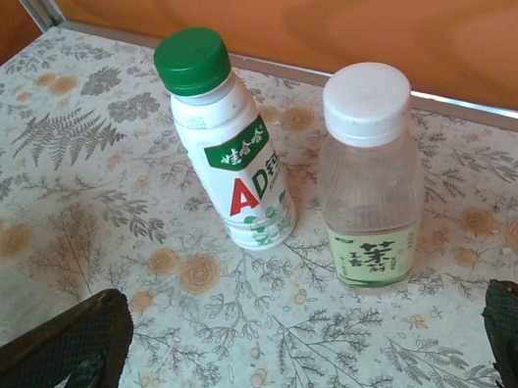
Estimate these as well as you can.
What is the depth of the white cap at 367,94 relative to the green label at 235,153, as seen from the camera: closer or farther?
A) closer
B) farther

A

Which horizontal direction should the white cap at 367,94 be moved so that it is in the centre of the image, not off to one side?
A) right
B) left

B

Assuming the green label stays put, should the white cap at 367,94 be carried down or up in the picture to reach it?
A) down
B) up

A

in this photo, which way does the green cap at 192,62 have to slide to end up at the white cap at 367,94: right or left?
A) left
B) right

B

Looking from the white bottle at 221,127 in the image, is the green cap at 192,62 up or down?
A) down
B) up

B

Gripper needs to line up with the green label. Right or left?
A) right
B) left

B

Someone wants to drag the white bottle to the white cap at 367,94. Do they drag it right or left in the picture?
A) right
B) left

A

